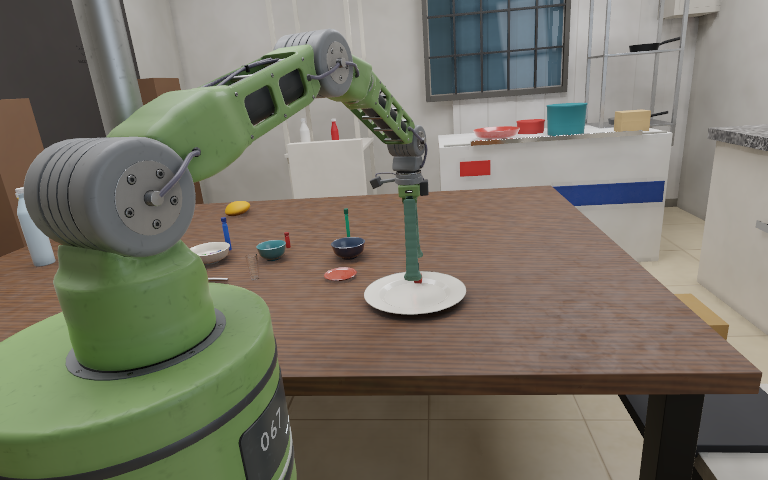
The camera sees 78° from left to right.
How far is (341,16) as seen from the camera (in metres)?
4.218

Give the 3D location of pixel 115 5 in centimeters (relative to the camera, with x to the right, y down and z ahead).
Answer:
(-33.2, -29.0, 58.5)

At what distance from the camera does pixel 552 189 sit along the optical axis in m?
2.208

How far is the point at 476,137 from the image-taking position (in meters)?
3.501

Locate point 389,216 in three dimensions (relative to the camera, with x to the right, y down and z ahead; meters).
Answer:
(0.023, -0.098, 1.975)

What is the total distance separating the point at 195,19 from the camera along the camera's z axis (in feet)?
14.251

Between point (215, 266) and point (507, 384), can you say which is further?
point (215, 266)

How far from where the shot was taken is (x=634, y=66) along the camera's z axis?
4066 mm

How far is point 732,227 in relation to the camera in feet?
8.240

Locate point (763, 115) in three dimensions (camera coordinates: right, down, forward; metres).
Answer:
(2.560, -0.840, 3.194)

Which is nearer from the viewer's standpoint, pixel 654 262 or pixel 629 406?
pixel 629 406

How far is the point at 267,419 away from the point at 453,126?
4.094 metres

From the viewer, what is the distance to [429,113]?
14.469ft

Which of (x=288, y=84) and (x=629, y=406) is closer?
(x=288, y=84)

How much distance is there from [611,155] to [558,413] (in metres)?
1.859

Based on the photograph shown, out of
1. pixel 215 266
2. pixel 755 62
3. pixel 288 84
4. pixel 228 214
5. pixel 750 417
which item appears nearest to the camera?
pixel 288 84

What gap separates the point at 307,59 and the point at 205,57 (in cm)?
428.1

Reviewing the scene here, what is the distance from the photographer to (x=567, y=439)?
1.735 metres

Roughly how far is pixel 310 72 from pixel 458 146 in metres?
2.481

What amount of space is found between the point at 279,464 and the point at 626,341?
0.715m

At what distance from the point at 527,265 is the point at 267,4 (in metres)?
2.569

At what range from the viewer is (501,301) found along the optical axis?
1156 mm

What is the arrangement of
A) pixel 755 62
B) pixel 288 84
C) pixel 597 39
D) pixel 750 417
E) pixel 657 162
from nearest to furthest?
pixel 288 84 → pixel 750 417 → pixel 657 162 → pixel 755 62 → pixel 597 39
